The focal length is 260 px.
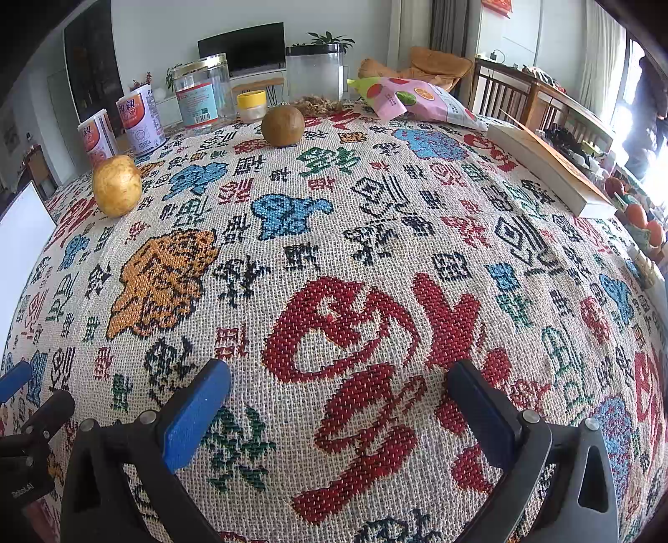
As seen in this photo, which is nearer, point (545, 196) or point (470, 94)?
point (545, 196)

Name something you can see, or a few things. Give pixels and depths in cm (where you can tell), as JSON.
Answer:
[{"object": "yellow pear", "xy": [116, 185]}, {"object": "snack bag", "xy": [418, 102], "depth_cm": 27.4}, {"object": "book", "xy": [551, 167]}, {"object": "small brown round fruit", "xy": [282, 126], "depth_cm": 22.2}]

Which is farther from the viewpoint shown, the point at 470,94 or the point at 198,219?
the point at 470,94

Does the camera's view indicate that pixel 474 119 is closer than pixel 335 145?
No

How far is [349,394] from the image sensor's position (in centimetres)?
10.4

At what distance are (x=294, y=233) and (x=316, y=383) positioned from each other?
97 mm

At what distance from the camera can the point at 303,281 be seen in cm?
13.9

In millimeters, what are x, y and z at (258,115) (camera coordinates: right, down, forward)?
(-119, -259, 310)

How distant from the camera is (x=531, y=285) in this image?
137 mm

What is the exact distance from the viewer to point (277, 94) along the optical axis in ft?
6.184

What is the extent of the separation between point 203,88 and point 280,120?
179 mm

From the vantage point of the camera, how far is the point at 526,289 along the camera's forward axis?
0.440 ft

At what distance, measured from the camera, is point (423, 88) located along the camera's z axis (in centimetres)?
28.7

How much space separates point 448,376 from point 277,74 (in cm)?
273.6

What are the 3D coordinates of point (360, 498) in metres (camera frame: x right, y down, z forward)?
(0.009, 0.084, 0.077)

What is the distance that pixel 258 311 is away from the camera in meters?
0.129

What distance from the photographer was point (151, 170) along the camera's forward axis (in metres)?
0.249

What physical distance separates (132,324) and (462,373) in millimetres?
182
